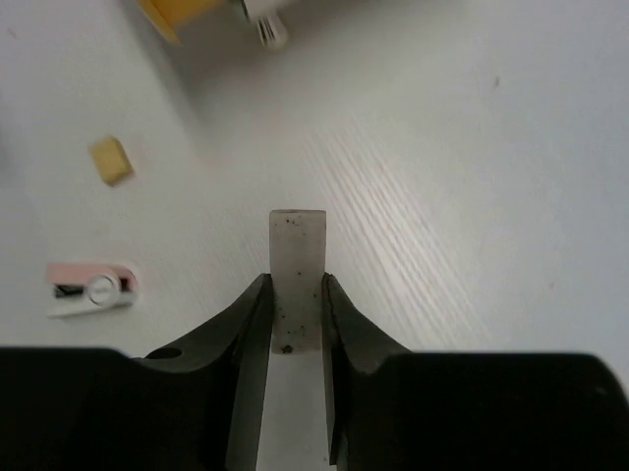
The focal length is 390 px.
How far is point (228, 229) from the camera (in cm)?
29.5
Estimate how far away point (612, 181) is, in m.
0.27
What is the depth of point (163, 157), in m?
0.31
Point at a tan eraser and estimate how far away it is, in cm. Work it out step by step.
Pixel: (114, 167)
Edges: (101, 141), (120, 179)
Apparent span = sqrt((120 - 101)**2 + (179 - 141)**2) = 42 px
Actual span ~ 3.4 cm
Distance = focal length * actual span / apparent span = 390 * 3.4 / 42 = 31.6 cm
